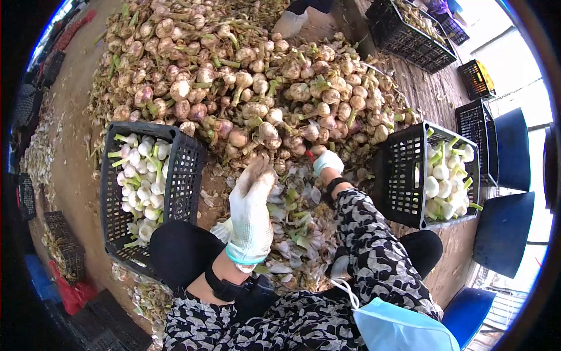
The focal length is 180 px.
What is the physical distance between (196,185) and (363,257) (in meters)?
0.542

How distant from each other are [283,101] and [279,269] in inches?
21.46

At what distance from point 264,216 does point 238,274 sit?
9.1cm

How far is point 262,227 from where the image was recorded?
0.683 feet

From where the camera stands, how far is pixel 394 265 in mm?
194

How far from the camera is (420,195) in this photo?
36.3cm

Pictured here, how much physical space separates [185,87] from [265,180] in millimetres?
405

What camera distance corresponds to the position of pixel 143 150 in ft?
1.408

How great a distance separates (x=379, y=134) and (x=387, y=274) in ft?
1.491

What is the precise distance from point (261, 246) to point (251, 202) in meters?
0.060

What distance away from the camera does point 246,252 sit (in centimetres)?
20.0

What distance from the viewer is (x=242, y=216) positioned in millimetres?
206

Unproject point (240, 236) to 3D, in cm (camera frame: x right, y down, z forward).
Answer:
(-5.2, 8.3, 20.5)

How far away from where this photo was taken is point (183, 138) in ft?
1.320

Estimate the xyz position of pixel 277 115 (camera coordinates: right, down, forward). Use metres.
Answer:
(-0.018, -0.156, 0.516)

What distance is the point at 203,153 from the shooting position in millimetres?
572

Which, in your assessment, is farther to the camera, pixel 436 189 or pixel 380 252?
pixel 436 189

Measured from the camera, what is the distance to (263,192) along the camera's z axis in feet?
0.718

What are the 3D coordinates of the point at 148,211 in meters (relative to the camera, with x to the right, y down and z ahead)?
(-0.454, 0.146, 0.467)
